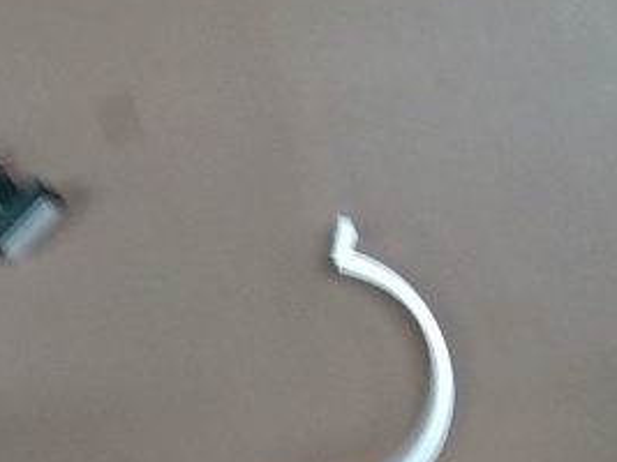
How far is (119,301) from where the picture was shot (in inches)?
21.17

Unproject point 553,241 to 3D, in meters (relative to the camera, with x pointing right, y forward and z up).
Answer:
(0.145, 0.554, -0.007)

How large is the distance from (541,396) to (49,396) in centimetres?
30.2

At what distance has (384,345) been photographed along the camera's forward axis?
0.548 m

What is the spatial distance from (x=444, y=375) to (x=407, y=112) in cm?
15.8

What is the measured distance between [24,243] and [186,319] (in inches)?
4.26

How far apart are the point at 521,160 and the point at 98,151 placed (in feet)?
0.829

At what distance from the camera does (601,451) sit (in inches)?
21.90

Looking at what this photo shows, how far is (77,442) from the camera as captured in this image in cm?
53.6

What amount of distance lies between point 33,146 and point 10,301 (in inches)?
3.75

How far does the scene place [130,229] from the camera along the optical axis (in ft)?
1.766

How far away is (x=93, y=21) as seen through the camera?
21.12 inches

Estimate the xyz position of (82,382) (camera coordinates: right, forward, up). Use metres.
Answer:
(-0.140, 0.536, -0.093)

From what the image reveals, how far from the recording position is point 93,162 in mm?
537

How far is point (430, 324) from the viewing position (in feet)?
1.755

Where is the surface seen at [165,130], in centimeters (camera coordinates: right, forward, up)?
(-8.7, 53.9, 6.0)

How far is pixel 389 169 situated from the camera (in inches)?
21.56
